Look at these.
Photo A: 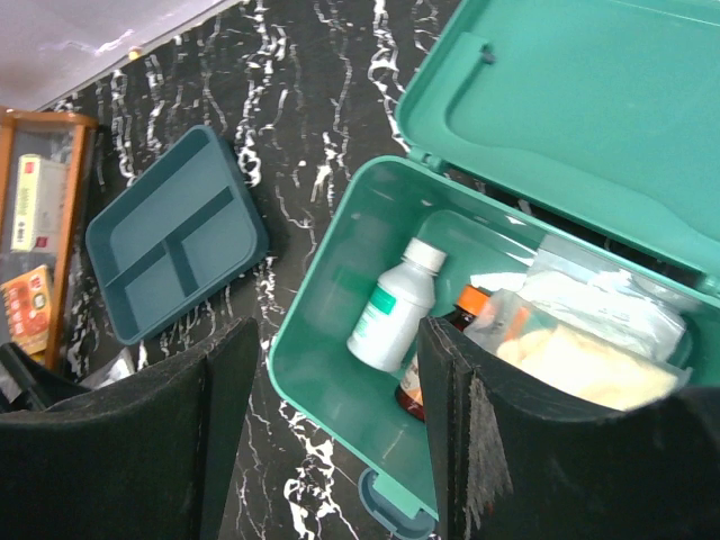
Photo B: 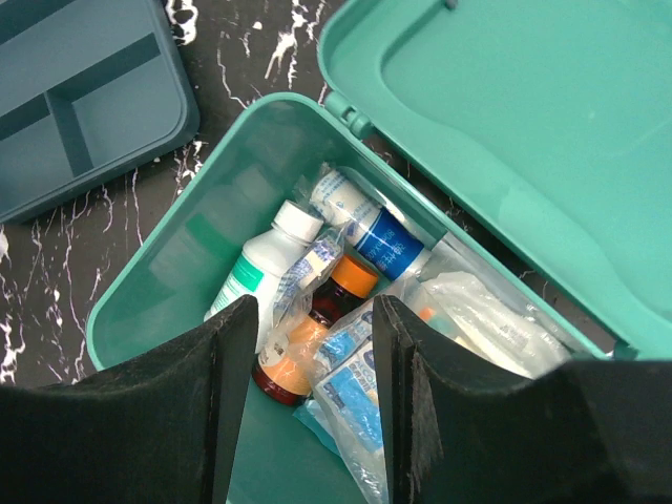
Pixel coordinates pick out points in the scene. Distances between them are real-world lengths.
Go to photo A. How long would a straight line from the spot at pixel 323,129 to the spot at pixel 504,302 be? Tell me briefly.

They're about 9.2in apart.

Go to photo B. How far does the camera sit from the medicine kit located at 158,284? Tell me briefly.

Roughly 8.4in.

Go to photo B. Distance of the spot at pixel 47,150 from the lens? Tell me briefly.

It's 13.3in away.

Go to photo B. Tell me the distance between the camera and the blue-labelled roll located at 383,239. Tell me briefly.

Depth: 9.8in.

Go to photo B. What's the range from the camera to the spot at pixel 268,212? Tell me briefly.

Close to 10.5in.

